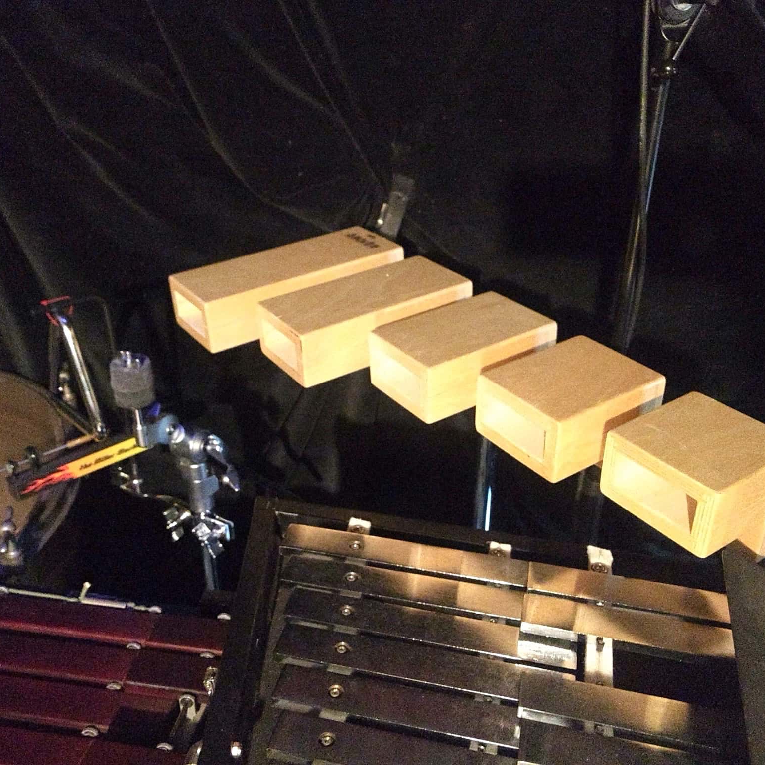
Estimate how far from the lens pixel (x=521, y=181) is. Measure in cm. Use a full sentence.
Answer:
The distance between the lens and pixel (x=521, y=181) is 96.8 cm.
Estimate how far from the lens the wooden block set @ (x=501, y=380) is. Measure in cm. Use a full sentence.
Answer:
The distance between the lens and the wooden block set @ (x=501, y=380) is 78.1 cm.
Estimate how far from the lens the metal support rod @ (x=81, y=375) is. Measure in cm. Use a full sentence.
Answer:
The distance between the lens and the metal support rod @ (x=81, y=375) is 99.0 cm.
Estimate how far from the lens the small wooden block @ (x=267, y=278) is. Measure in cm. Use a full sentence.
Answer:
The distance between the lens and the small wooden block @ (x=267, y=278) is 91.9 cm.
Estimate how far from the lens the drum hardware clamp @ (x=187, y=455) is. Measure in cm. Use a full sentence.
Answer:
The distance between the lens and the drum hardware clamp @ (x=187, y=455) is 96.2 cm.
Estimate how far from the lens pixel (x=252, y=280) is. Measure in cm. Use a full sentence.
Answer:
The distance between the lens and pixel (x=252, y=280) is 91.5 cm.
